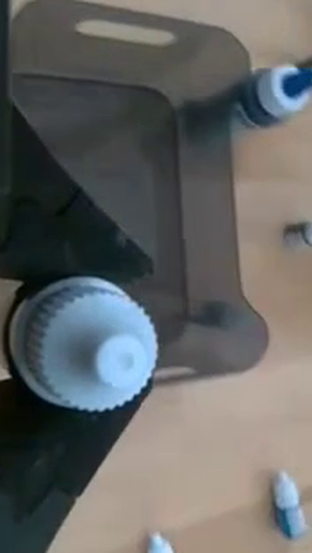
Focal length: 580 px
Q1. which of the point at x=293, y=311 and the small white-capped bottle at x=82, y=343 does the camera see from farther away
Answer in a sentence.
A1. My answer is the point at x=293, y=311.

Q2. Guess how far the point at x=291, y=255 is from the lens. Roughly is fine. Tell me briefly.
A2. Roughly 45 centimeters from the viewpoint.

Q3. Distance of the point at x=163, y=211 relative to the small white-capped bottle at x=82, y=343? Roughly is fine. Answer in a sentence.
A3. My estimate is 33 centimeters.

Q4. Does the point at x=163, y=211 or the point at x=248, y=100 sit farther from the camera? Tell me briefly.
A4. the point at x=163, y=211

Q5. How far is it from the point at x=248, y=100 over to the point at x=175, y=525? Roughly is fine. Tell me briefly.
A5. About 28 centimeters, straight-line.

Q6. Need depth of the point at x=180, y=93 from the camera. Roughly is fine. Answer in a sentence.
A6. The depth is 39 centimeters.

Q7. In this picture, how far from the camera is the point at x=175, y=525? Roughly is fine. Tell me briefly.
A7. Approximately 39 centimeters.

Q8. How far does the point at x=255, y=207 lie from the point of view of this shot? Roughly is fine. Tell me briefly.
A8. About 43 centimeters from the camera.

